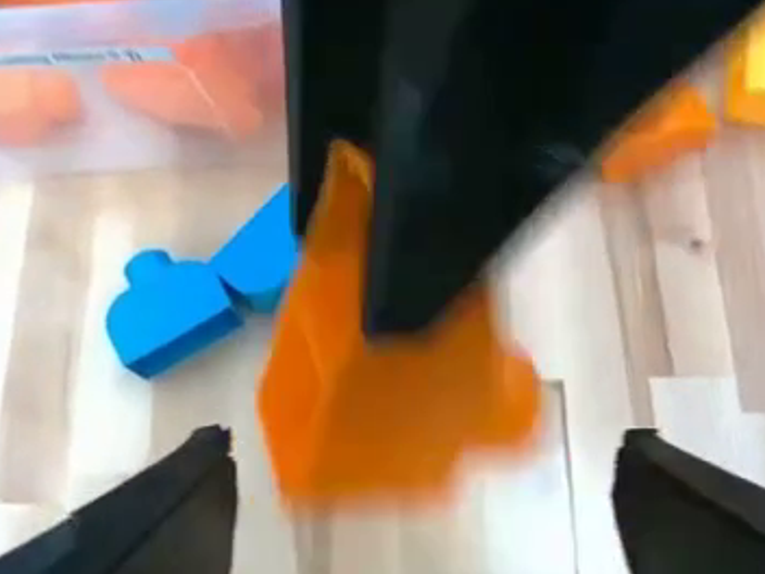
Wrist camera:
With x increasing rightward in the image, would sorting the list [the orange block at (374, 407), the small blue block at (172, 316)] by ascending x leave it unchanged?
No

To make the small blue block at (172, 316)'s bounding box enclose the orange block at (374, 407) as well, do you extend it on the left or right side?
Right

Were the two exactly the same model, which would appear bigger in this gripper's view, the orange block at (374, 407) or the small blue block at (172, 316)?
The orange block

